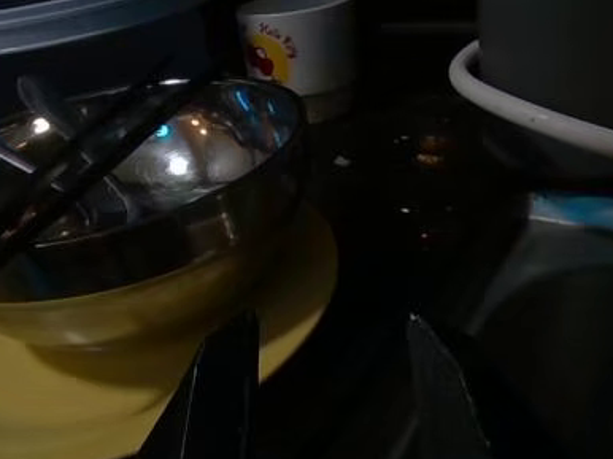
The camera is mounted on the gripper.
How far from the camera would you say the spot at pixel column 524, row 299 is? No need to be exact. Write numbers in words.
Thirty-two centimetres
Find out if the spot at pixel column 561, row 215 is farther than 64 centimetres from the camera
No
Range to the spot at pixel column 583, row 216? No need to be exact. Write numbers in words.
Thirty-five centimetres
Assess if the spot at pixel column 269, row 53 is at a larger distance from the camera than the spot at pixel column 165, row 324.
Yes
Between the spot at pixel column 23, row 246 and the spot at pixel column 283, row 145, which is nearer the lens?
The spot at pixel column 23, row 246
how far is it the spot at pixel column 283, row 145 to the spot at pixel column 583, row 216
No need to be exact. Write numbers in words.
Twenty-one centimetres
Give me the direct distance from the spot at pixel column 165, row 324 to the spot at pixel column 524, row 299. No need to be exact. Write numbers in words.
Eighteen centimetres
